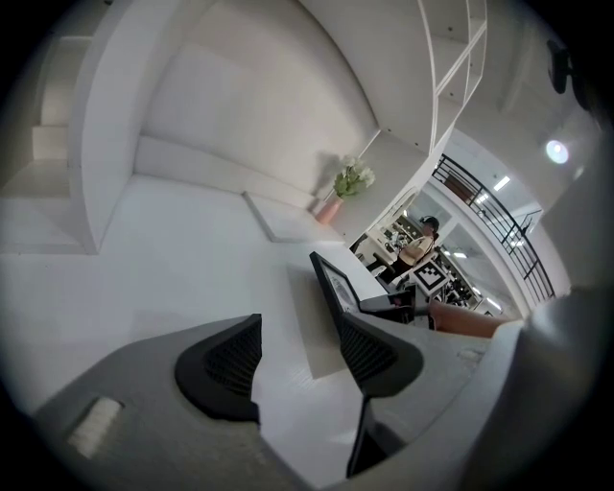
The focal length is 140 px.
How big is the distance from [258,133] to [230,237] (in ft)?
0.925

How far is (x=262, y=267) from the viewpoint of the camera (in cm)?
24.2

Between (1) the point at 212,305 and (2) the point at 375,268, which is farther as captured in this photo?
(2) the point at 375,268

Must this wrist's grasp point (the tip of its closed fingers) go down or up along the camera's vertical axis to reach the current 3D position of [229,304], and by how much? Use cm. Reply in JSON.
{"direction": "down", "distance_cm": 2.2}

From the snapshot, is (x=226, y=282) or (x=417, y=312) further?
(x=417, y=312)

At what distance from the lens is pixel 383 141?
1.669ft

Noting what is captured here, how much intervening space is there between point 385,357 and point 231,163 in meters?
0.434

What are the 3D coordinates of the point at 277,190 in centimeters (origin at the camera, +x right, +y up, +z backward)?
(-9.0, 18.1, -47.0)

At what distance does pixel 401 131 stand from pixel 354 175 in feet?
0.912

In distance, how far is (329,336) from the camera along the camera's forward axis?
8.22 inches

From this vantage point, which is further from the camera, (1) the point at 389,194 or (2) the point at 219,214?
(1) the point at 389,194

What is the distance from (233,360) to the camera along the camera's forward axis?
5.9 cm

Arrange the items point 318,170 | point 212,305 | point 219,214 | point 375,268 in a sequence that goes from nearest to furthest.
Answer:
1. point 212,305
2. point 219,214
3. point 318,170
4. point 375,268

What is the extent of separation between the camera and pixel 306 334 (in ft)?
0.622

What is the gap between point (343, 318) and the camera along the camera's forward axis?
0.292 ft

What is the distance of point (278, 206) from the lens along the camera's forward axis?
45.6 cm

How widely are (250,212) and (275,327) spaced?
28.1cm

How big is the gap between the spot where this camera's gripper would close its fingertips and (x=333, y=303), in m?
0.106

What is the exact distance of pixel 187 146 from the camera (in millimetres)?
232

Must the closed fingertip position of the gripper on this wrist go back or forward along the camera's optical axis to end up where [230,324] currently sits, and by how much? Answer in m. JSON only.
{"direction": "back", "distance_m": 0.038}

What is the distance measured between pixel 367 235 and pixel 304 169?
1.303 meters

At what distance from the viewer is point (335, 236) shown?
1.926ft

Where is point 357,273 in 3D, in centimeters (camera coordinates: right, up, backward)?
(17.8, -10.2, -46.6)

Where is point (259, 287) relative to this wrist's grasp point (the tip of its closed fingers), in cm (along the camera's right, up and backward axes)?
(-7.5, -1.2, -9.7)

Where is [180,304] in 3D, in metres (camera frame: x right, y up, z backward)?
(-0.133, -0.066, -0.121)

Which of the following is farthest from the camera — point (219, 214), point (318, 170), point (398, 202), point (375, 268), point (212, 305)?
point (398, 202)

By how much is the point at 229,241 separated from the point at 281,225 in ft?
0.504
